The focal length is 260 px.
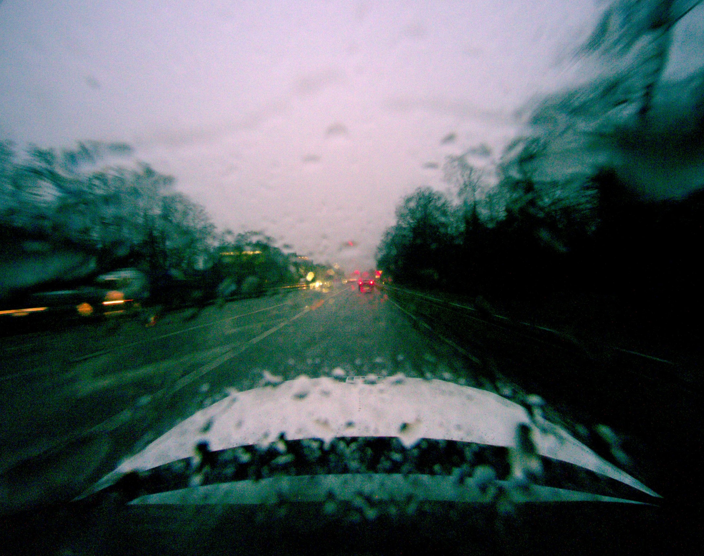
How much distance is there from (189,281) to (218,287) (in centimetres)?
594

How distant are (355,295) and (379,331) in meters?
19.5

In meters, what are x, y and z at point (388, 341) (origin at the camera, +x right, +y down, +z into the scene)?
(0.76, 1.55, 6.38)

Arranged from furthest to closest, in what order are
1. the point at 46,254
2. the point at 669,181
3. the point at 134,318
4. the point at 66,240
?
the point at 66,240, the point at 46,254, the point at 134,318, the point at 669,181

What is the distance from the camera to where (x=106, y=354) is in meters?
6.15

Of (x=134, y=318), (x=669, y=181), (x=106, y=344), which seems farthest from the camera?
(x=134, y=318)

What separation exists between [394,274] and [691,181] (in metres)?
39.8

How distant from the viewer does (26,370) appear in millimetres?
5213

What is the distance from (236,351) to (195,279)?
111ft

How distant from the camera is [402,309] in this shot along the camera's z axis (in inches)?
512

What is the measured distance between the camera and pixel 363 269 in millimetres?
48193

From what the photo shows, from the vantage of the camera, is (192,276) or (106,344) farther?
(192,276)

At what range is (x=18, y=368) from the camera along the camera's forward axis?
558cm

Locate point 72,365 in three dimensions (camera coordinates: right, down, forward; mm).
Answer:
(-5867, 1818, 5430)

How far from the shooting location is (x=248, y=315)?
12.6 m

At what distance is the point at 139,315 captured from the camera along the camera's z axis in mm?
16341

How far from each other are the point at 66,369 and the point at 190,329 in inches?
142

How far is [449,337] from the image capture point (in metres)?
6.68

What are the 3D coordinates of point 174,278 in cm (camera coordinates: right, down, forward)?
(-2159, 25, 3124)

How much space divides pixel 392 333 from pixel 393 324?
1312mm

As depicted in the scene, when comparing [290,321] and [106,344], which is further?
[290,321]

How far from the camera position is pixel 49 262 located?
24.3 meters

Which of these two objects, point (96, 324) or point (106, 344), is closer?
point (106, 344)
